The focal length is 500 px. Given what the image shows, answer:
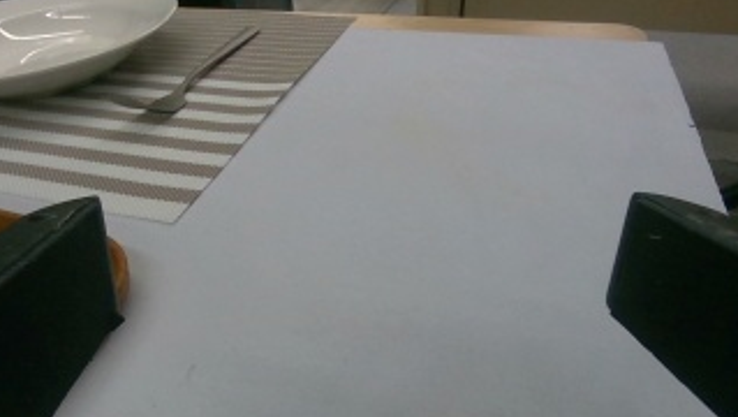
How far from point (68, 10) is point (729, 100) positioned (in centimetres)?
211.0

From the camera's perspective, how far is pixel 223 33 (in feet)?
1.425

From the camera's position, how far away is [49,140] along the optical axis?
0.289 meters

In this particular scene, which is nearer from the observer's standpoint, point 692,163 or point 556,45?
point 692,163

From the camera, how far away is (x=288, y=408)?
150 mm

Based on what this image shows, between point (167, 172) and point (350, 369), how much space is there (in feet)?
0.513

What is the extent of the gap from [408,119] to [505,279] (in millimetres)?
133

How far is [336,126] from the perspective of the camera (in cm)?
29.2

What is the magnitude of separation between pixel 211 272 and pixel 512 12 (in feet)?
4.740

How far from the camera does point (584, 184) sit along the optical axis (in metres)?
0.240

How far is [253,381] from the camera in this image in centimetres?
15.8

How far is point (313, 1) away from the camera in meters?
2.961

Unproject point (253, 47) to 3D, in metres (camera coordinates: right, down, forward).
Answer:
(-0.094, -0.130, 0.403)

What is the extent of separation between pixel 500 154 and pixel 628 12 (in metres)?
1.365

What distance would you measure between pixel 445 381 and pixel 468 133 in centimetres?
15.9

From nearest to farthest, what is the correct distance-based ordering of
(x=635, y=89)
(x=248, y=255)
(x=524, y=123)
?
(x=248, y=255)
(x=524, y=123)
(x=635, y=89)

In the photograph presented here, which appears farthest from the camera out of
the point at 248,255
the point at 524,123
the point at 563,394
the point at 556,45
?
the point at 556,45

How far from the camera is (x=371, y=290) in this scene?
0.619 feet

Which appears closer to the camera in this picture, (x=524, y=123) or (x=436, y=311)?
(x=436, y=311)

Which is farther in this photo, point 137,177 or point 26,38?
point 26,38

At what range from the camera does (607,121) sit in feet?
0.941

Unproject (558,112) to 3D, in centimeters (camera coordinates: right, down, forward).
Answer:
(10.7, -5.4, 29.7)

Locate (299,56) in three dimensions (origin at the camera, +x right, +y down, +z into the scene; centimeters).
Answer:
(-5.3, -11.4, 37.9)
